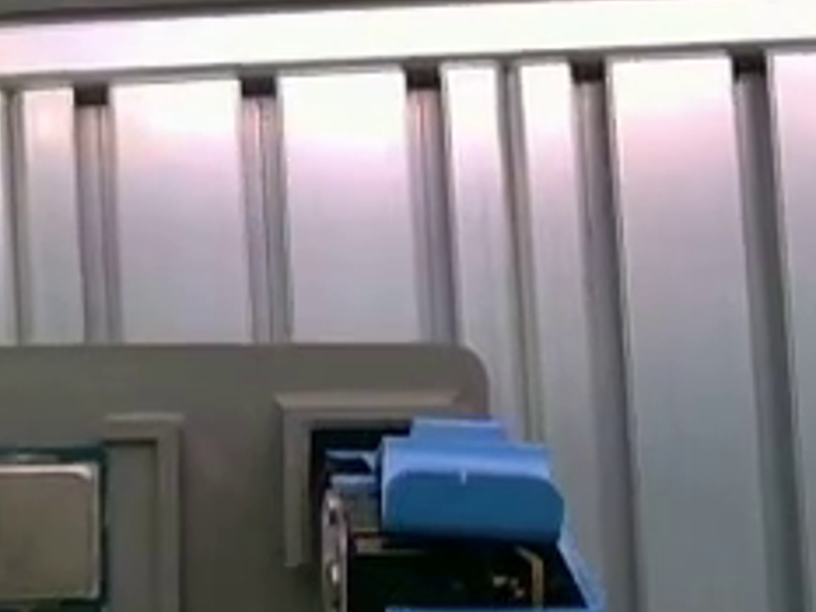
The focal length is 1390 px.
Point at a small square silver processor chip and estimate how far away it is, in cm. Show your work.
Position in the image: (22, 519)
Edge pixels: (22, 462), (28, 606)
Span in pixels = √((28 − 22)² + (606 − 462)²) = 144 px
True span ≈ 3.1 cm
Distance from the camera = focal length × true span ÷ span in pixels = 1390 × 3.1 ÷ 144 = 29.9 cm
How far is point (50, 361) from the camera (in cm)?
31.3
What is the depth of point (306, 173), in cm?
32.7
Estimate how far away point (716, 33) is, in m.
0.333
